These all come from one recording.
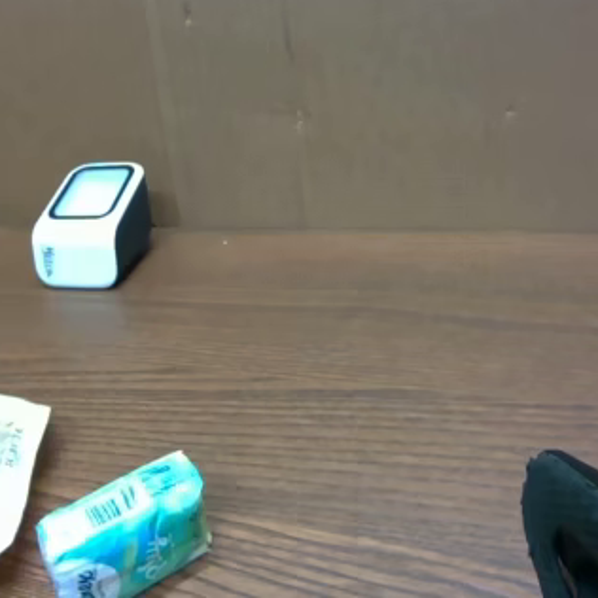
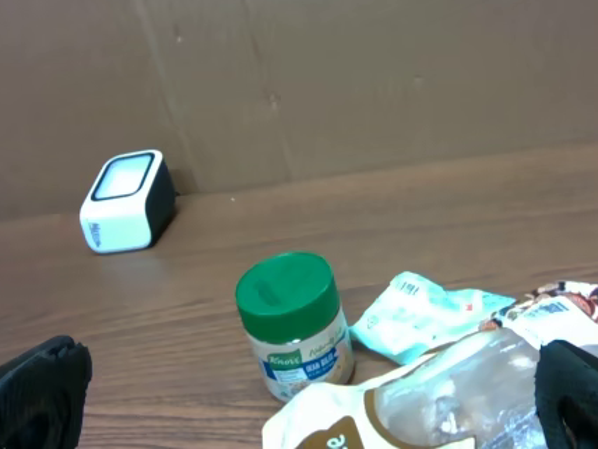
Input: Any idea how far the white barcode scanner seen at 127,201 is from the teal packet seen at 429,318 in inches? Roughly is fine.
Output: Close to 15 inches.
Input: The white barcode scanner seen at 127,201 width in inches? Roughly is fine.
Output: I'd estimate 5 inches.
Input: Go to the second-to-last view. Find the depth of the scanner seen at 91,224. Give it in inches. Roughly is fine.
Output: The depth is 23 inches.
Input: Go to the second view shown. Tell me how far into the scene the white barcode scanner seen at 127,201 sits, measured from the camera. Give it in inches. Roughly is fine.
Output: The depth is 22 inches.
